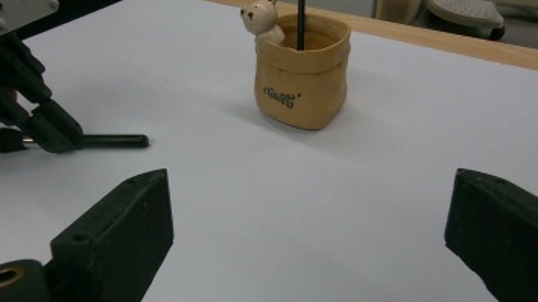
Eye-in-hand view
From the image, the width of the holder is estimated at 2.9 inches.
